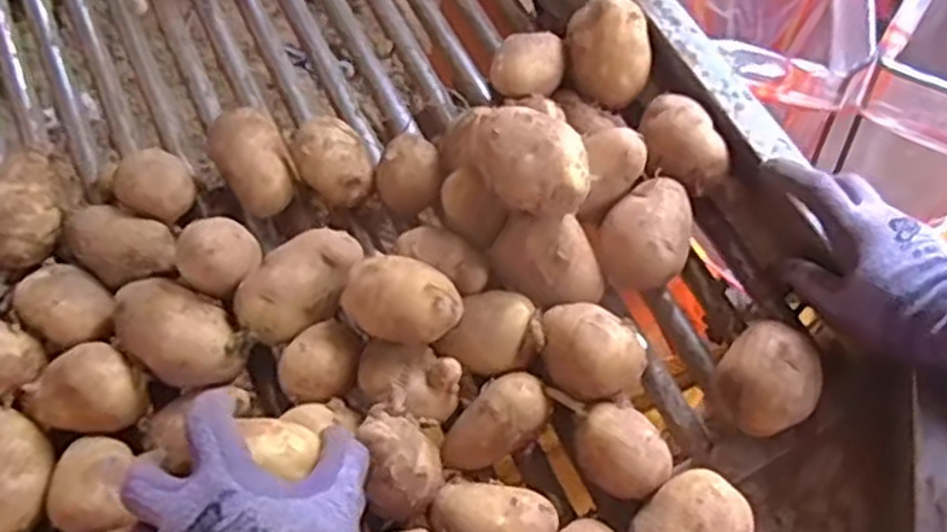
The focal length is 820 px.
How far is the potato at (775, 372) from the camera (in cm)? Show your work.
Edges: (768, 319), (768, 437)
Actual span ≈ 7.0 cm
Span in the image = 437 - 319 = 118 px
Depth = focal length · actual span / span in the image = 820 · 7.0 / 118 = 48.6 cm
